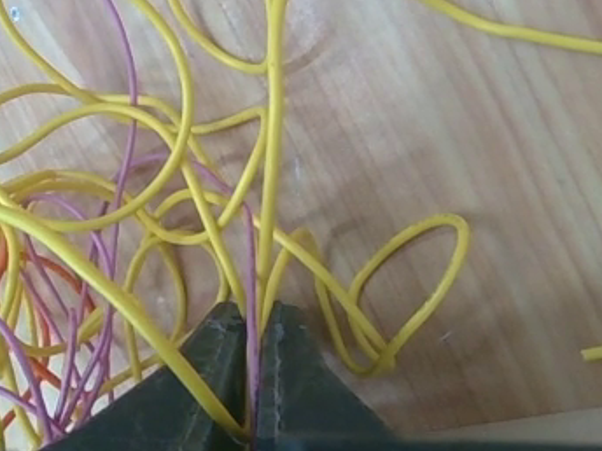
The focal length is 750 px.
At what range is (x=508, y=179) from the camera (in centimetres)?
12.7

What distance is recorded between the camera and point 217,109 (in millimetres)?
148

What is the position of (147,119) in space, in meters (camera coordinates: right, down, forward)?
(-0.031, -0.021, 0.152)

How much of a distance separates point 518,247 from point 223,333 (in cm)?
5.2

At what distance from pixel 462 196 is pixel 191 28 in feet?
0.20

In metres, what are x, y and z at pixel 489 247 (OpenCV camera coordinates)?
(0.032, 0.004, 0.131)

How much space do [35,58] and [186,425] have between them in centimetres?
10.8

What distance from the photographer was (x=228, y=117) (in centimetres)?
14.6

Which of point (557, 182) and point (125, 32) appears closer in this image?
point (557, 182)

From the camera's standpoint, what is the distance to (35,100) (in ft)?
0.55

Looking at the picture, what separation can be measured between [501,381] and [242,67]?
75mm

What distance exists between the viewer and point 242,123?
0.479ft

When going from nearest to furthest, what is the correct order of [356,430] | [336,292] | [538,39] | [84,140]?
[356,430] → [538,39] → [336,292] → [84,140]

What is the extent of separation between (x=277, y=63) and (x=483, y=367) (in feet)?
0.22

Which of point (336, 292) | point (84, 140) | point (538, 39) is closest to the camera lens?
point (538, 39)

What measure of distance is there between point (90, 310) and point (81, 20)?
6.4 cm

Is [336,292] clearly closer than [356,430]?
No

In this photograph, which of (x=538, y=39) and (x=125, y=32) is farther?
(x=125, y=32)

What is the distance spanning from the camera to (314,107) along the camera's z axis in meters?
0.14

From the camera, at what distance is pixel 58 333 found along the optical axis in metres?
0.17

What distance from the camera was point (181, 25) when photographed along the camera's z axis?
0.15 metres

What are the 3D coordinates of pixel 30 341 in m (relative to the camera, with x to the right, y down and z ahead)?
(-0.064, 0.028, 0.176)

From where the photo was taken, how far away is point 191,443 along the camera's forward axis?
0.266 feet
